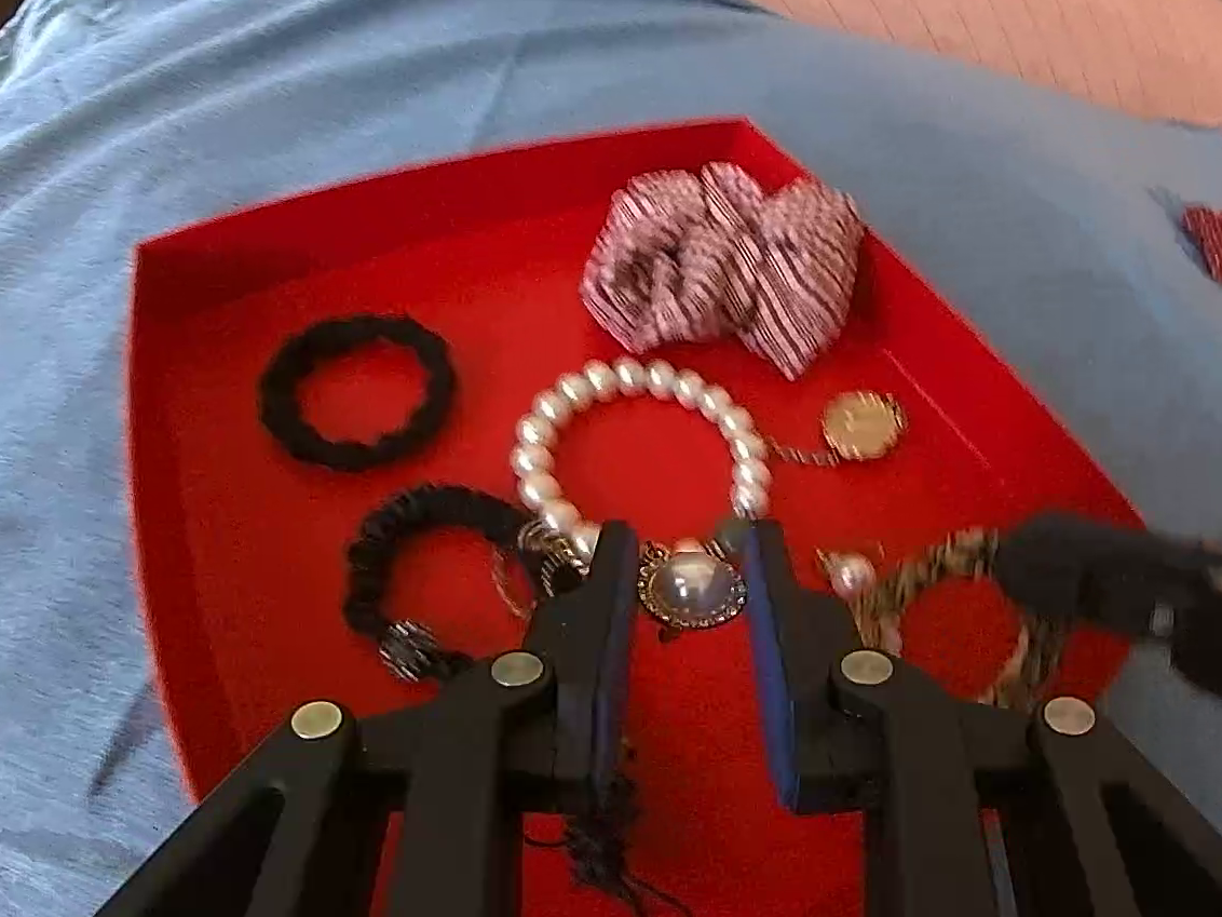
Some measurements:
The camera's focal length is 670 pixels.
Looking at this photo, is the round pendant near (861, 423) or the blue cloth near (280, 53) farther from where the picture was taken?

The blue cloth.

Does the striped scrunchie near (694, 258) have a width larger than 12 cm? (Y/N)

N.

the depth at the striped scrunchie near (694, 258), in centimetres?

20.2 cm.

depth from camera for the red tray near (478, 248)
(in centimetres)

22.4 cm.

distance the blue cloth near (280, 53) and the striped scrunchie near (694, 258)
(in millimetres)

281 mm.

